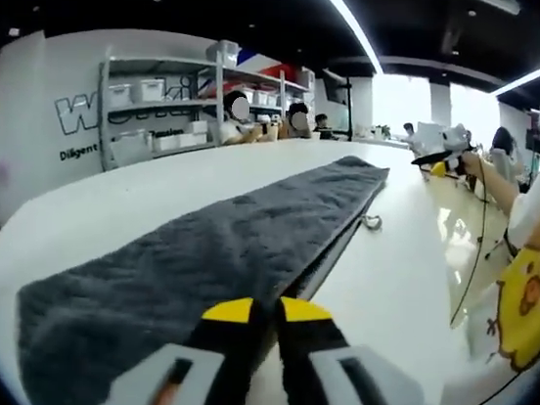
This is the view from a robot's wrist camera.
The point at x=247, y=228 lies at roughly 21.2 cm from the camera.
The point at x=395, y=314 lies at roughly 11.0 cm from the camera.
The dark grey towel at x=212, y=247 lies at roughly 17.6 cm from the camera.
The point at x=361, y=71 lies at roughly 464.6 cm from the camera.
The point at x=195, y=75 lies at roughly 258.1 cm from the camera.
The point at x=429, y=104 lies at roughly 382.9 cm from the camera.
